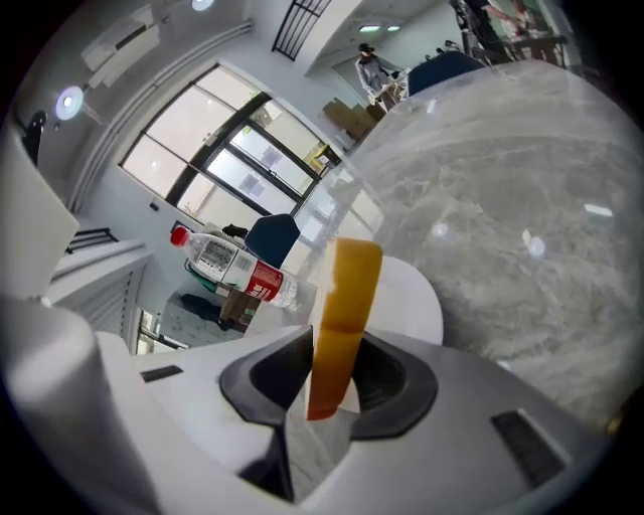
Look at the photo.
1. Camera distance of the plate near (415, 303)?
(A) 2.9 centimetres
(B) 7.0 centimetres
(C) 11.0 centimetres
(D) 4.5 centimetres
C
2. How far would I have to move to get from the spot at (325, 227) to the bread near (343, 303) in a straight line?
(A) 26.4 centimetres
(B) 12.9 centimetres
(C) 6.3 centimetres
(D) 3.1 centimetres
A
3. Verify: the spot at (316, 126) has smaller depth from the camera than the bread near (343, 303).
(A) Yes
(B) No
B
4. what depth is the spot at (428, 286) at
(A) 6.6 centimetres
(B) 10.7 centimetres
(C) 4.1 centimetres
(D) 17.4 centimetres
B
